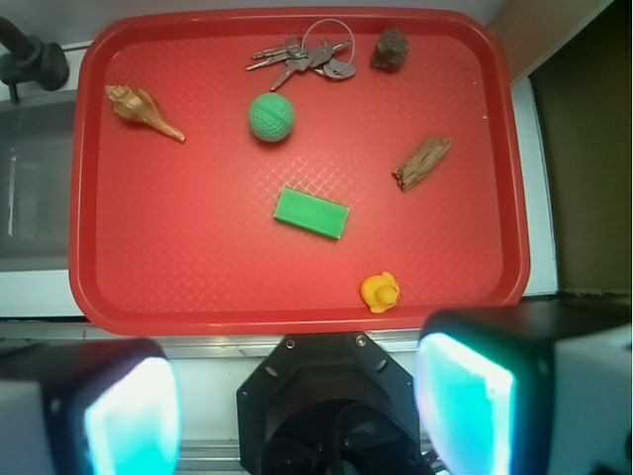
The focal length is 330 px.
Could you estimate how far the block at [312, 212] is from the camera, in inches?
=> About 11.0in
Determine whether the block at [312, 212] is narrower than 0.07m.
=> Yep
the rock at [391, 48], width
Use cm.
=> About 2.9cm
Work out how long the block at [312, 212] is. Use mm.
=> About 62mm
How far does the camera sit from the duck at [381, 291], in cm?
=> About 27.5cm
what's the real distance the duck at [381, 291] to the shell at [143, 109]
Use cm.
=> About 26.0cm
